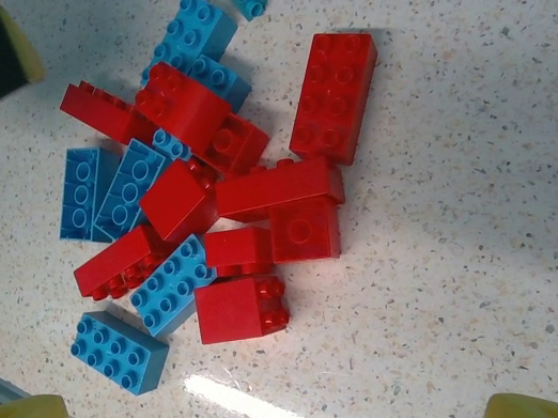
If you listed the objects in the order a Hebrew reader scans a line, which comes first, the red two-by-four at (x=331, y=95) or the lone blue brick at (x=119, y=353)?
The red two-by-four
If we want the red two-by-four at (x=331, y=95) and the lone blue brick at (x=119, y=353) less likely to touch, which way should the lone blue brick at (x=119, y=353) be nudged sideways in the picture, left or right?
Left
